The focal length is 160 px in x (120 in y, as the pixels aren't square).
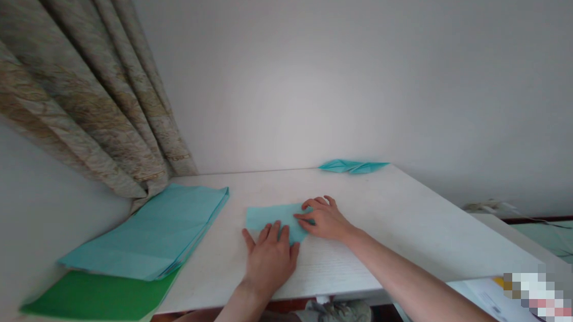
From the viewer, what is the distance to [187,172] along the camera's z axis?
601 mm

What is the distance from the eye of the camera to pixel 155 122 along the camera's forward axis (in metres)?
0.415

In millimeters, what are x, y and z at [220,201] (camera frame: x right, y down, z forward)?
(-195, 159, 469)

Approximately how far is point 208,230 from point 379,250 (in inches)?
14.50

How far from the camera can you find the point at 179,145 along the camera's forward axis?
0.502 metres

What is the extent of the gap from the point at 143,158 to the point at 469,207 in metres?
1.711

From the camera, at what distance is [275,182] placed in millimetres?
565

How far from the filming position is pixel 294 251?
32.9 centimetres

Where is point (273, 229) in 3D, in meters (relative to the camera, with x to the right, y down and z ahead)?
(-0.031, 0.206, 0.370)

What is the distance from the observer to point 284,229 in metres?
0.381

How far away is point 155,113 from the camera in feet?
1.308

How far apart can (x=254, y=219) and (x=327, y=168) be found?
37.2 cm

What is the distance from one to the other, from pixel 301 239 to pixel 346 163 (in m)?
0.405

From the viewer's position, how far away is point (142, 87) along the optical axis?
0.339 meters

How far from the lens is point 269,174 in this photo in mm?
616

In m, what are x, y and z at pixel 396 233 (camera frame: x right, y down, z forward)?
(0.249, 0.217, 0.372)
